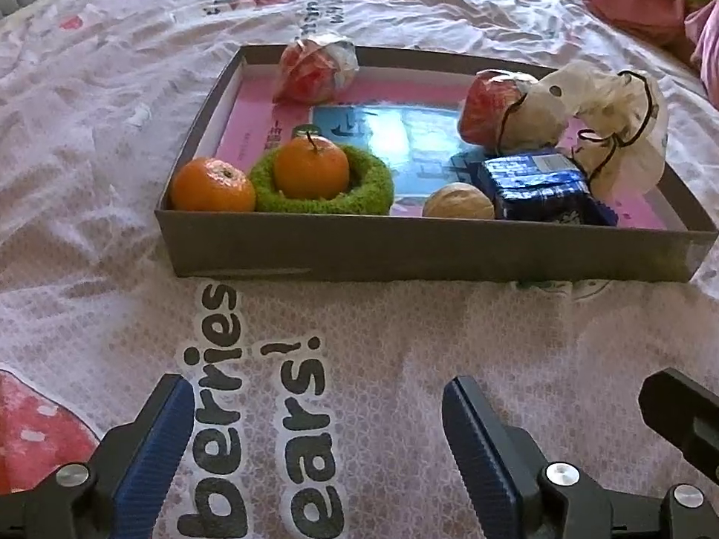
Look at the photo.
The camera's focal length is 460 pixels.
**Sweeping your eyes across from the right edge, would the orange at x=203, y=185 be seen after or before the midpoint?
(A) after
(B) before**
(A)

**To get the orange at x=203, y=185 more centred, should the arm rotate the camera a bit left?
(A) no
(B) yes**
(B)

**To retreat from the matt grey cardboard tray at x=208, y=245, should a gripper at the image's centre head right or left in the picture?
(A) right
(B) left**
(A)

